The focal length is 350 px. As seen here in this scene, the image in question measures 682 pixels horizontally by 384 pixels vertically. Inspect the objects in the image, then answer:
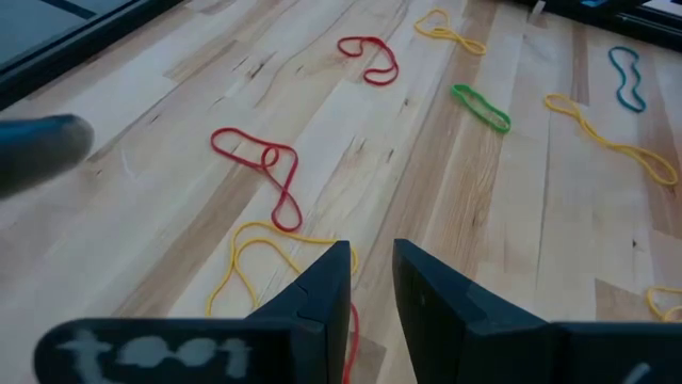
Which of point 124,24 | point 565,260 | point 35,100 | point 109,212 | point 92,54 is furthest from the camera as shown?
point 124,24

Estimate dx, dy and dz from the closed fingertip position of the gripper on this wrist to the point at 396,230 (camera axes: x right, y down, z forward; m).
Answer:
(0.031, 0.008, 0.154)

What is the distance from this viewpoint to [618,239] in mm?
284

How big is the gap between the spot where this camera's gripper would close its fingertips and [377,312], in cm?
13.0

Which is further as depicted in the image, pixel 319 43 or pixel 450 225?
pixel 319 43

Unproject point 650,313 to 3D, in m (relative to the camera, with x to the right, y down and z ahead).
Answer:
(0.223, 0.085, 0.249)

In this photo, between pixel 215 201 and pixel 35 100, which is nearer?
pixel 215 201

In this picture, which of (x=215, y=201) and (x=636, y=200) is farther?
(x=636, y=200)

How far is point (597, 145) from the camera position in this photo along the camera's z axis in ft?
1.149

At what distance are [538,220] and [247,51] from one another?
1.081 ft

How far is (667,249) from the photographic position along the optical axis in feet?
0.932

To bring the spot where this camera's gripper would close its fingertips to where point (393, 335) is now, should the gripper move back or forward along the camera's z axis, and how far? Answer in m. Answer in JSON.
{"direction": "forward", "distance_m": 0.109}

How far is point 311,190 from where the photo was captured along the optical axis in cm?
27.5

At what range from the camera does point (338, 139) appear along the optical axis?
1.022 ft

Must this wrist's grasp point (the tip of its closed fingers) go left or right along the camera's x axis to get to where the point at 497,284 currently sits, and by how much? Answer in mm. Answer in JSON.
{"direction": "right", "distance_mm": 101}

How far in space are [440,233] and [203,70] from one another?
0.276 meters

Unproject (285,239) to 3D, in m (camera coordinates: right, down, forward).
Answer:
(-0.042, 0.031, 0.247)

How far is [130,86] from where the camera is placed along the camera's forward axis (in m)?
0.318

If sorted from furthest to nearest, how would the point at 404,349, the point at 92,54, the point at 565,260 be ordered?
1. the point at 92,54
2. the point at 565,260
3. the point at 404,349

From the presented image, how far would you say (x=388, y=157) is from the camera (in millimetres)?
306

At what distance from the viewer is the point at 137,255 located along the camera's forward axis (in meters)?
0.227

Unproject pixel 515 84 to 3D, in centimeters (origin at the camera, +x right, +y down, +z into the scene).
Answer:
(19.9, -12.8, 39.6)

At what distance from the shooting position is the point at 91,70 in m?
0.323

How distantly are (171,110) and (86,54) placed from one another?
0.116 meters

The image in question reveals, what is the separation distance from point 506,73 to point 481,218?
0.223m

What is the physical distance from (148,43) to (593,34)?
583mm

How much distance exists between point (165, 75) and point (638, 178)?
470 millimetres
